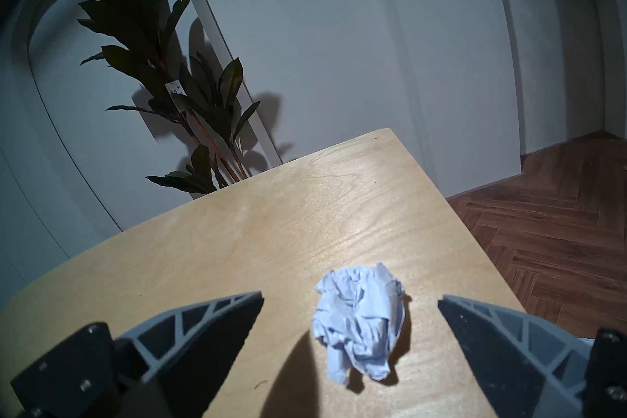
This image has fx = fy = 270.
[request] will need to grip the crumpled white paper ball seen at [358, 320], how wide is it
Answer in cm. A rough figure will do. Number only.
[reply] 4
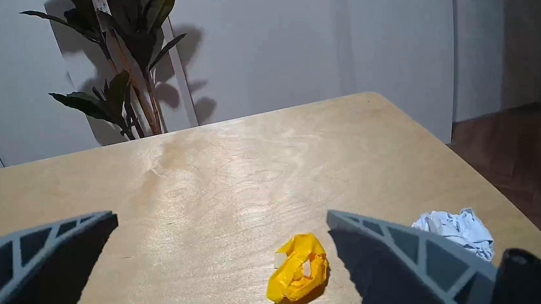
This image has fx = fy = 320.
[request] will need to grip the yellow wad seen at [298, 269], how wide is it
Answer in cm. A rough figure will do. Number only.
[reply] 4
